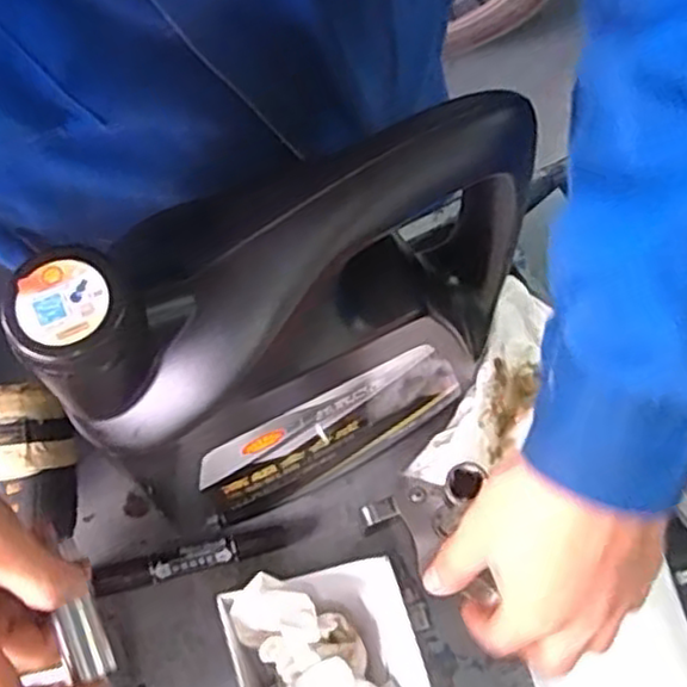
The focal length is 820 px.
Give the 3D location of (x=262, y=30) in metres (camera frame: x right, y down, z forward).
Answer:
(-0.038, -0.148, 0.381)

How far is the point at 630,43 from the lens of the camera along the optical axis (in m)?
0.295

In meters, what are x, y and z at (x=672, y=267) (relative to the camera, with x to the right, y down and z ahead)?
(0.115, -0.027, 0.288)

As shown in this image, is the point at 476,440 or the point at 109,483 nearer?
the point at 476,440

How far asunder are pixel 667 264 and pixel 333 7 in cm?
22.7

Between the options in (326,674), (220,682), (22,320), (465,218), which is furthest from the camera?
(220,682)

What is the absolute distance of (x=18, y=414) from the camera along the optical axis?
460mm

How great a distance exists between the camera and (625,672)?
0.463 metres

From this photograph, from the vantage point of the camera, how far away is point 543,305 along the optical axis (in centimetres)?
53.8

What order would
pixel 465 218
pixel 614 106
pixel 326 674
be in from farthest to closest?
pixel 326 674 > pixel 465 218 > pixel 614 106

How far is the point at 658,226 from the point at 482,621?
20.9 cm

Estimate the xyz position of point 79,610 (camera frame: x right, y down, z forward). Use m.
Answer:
(-0.123, 0.124, 0.378)

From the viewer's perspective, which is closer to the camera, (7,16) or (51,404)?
(7,16)

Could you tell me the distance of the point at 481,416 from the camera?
48.8 centimetres

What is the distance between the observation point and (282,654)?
0.444 metres

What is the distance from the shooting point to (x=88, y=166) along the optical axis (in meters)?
0.375

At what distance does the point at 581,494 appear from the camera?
0.321 meters

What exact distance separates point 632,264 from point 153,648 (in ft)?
1.233

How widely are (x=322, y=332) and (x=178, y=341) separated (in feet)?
0.184

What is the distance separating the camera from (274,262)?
0.309m

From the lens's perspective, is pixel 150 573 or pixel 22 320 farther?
pixel 150 573

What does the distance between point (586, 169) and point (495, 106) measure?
4.3cm

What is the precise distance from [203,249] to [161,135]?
0.332 ft
